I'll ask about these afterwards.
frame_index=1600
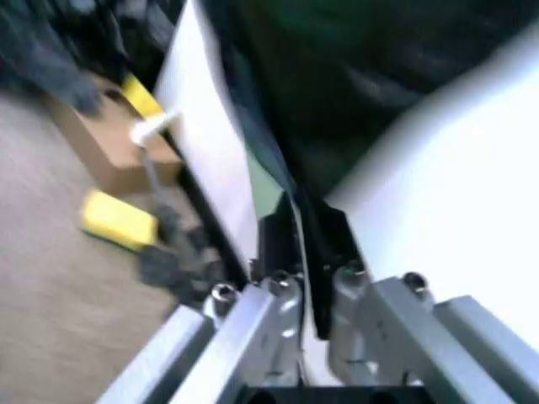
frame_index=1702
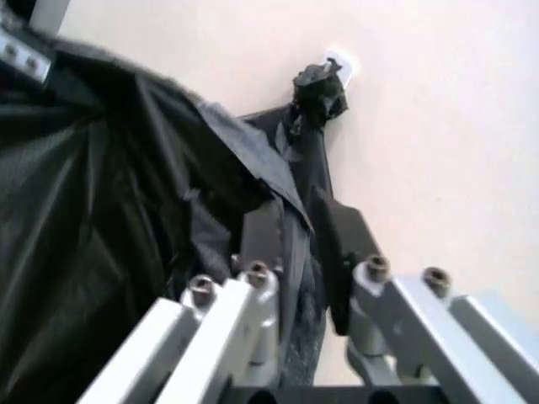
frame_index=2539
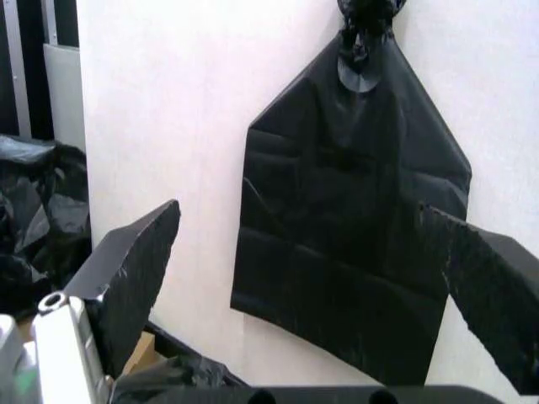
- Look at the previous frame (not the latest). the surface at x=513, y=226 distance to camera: 33.5 centimetres
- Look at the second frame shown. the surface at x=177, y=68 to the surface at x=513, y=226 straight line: 55.2 centimetres
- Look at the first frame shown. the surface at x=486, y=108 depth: 33.2 centimetres
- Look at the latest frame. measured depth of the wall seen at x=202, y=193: 52.0 centimetres
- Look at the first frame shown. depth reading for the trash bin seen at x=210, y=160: 64.9 centimetres
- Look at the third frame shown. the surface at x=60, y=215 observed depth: 65.1 centimetres
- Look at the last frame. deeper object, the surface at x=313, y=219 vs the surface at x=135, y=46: The surface at x=135, y=46
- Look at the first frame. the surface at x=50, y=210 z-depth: 46.4 centimetres
